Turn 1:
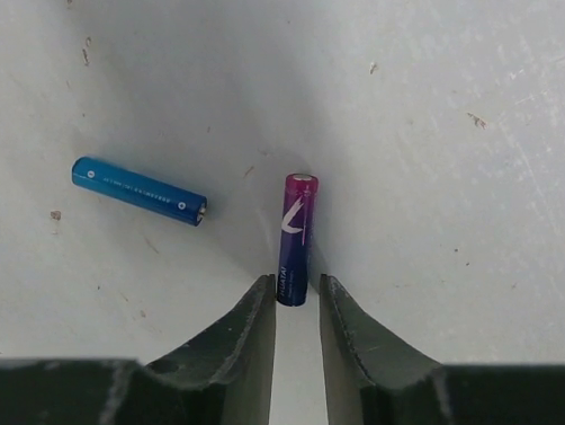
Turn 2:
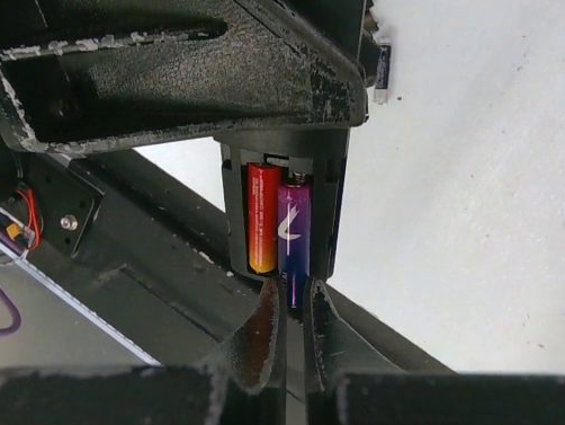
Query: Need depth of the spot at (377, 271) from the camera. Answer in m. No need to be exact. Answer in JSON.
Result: {"estimate_m": 0.34}
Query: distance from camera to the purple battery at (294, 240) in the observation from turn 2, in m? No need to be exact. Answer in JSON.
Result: {"estimate_m": 0.14}
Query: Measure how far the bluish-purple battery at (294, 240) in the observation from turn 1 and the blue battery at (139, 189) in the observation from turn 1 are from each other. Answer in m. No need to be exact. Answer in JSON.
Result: {"estimate_m": 0.05}
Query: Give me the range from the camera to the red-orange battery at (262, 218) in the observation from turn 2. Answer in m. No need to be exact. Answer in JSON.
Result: {"estimate_m": 0.14}
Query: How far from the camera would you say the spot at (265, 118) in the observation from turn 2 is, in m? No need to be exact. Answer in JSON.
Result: {"estimate_m": 0.11}
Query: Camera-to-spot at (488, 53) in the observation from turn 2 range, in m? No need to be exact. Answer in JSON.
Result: {"estimate_m": 0.29}
